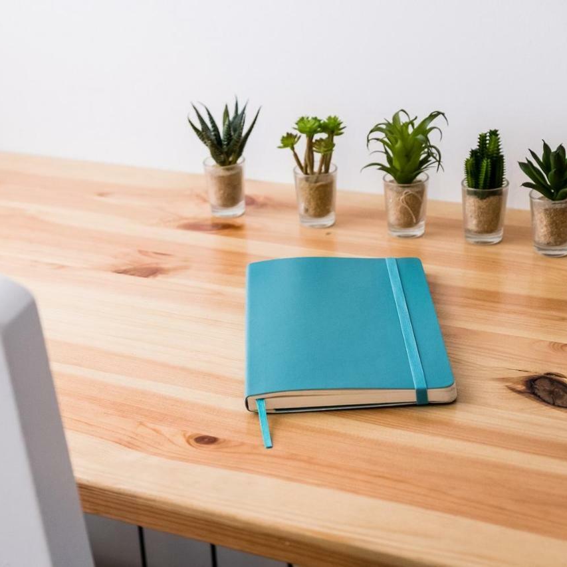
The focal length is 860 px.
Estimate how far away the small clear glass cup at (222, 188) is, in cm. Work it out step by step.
Opposite edges: (212, 159), (215, 216)
Real size ≈ 8.3 cm
Apparent size = √((215 - 212)² + (216 - 159)²) = 57 px
Depth = focal length · real size / apparent size = 860 · 8.3 / 57 = 125.2 cm
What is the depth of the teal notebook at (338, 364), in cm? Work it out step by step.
Opposite edges: (245, 360), (450, 360)
Real size ≈ 21.5 cm
Apparent size = 450 - 245 = 205 px
Depth = focal length · real size / apparent size = 860 · 21.5 / 205 = 90.2 cm
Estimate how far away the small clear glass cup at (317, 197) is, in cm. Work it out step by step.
Opposite edges: (316, 174), (316, 227)
Real size ≈ 7.6 cm
Apparent size = 227 - 174 = 53 px
Depth = focal length · real size / apparent size = 860 · 7.6 / 53 = 123.3 cm
